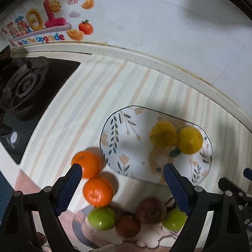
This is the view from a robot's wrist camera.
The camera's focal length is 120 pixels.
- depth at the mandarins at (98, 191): 19.2 cm
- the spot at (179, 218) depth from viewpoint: 17.5 cm
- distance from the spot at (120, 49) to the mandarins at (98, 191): 39.9 cm
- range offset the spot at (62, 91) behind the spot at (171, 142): 9.4 cm
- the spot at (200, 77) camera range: 29.7 cm
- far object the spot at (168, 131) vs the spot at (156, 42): the spot at (156, 42)
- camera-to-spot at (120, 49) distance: 33.0 cm
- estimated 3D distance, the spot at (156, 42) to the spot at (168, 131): 24.8 cm
